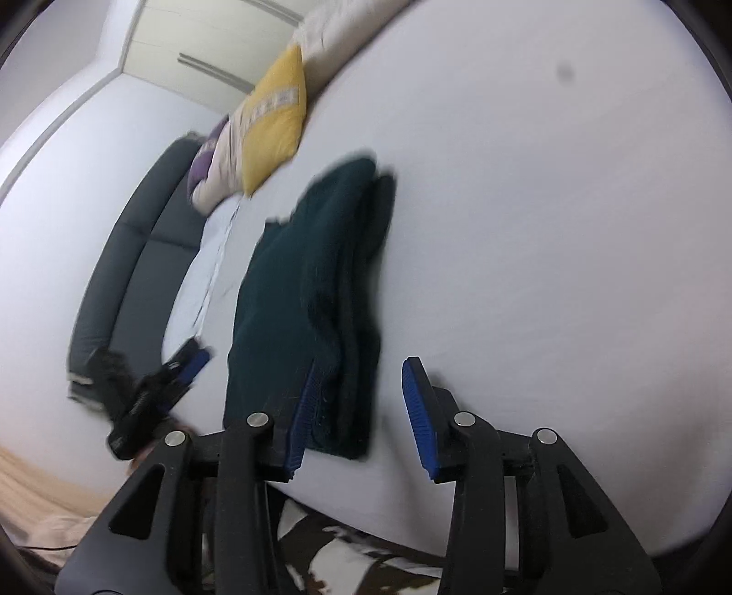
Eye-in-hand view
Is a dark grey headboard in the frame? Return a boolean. True
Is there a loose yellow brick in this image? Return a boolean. False
